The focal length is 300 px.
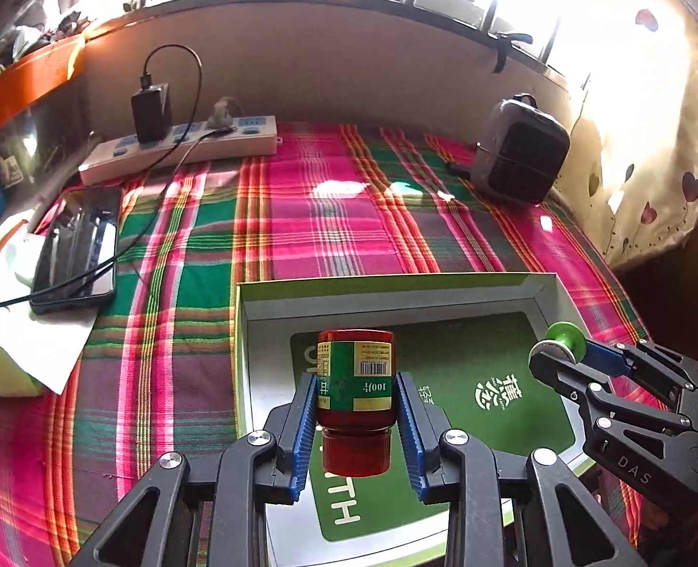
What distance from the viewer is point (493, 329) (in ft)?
0.661

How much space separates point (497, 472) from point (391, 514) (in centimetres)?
9.1

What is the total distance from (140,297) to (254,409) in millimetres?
115

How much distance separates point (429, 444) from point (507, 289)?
0.173 metres

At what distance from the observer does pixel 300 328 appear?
0.175m

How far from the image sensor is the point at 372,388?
98mm

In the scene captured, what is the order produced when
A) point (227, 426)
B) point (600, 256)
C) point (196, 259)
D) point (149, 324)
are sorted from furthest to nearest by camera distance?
point (600, 256), point (196, 259), point (149, 324), point (227, 426)

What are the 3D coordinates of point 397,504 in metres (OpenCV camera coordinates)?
(0.024, 0.110, 0.118)

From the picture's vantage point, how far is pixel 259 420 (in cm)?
13.6

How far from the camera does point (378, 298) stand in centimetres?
18.0

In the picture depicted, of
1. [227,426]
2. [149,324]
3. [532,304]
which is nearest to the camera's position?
[227,426]

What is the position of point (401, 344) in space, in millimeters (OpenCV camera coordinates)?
(33, 38, 181)

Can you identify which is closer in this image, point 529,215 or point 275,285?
point 275,285

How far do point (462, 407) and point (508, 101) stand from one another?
0.328 metres

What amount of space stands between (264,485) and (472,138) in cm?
58.2

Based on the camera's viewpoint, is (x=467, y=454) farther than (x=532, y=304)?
No

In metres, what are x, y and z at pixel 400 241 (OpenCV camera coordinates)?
(0.043, -0.035, 0.248)

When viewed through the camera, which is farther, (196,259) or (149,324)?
(196,259)

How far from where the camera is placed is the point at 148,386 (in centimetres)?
13.5

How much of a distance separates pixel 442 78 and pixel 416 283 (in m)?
0.417

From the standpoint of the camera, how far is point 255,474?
2.49 inches

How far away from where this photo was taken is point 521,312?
0.217m

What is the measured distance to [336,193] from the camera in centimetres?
27.8
